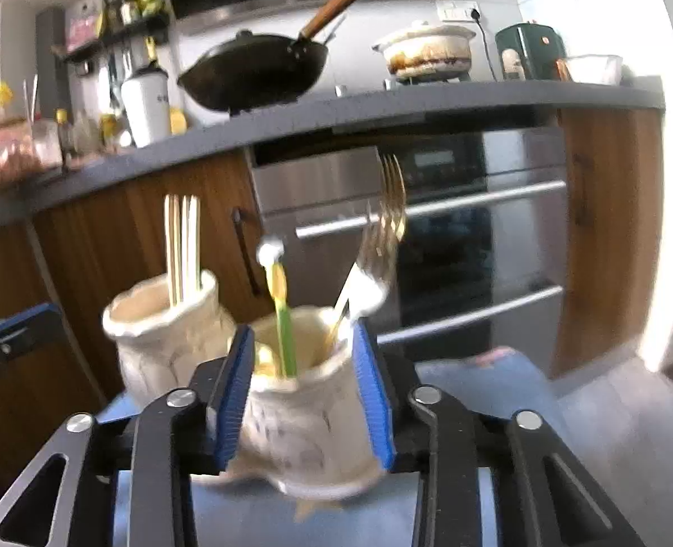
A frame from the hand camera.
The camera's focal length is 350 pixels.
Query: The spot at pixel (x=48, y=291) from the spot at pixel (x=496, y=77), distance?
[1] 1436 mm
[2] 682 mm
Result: 1
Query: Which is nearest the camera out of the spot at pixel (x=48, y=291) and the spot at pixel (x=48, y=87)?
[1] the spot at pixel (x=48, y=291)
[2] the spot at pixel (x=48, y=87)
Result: 1
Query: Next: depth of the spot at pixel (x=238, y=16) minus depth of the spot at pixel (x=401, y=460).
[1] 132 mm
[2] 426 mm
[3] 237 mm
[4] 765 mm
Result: 4
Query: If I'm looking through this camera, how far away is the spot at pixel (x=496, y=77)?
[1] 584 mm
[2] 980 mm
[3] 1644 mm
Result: 2
